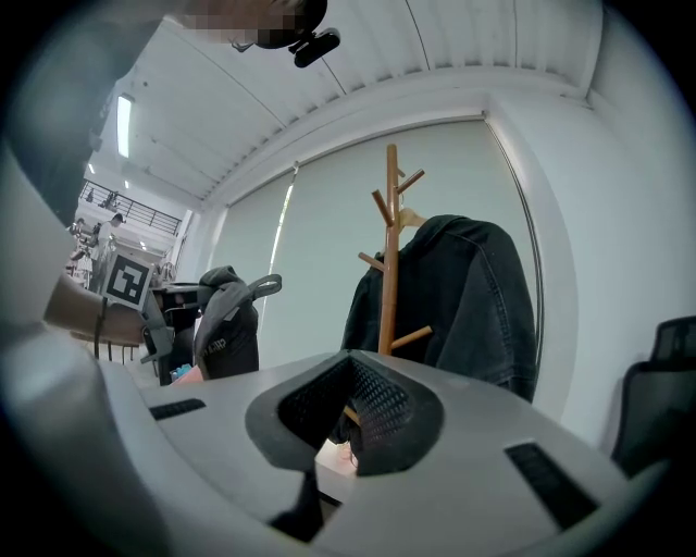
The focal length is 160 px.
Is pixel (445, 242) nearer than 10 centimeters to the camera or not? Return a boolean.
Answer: false
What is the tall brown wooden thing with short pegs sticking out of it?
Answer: It is a coat rack.
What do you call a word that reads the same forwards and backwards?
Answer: A word that reads the same both ways is called a palindrome.
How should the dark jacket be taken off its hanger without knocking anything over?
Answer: Hold the wooden pole steady and lift the jacket gently by its shoulders.
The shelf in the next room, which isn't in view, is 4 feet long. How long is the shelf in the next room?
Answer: The shelf in the next room is 4 feet long.
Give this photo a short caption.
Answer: Gripper view of a room with hanging clothes
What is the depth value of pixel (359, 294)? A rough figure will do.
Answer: approx. 55 centimeters
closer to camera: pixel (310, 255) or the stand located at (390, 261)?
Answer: the stand located at (390, 261)
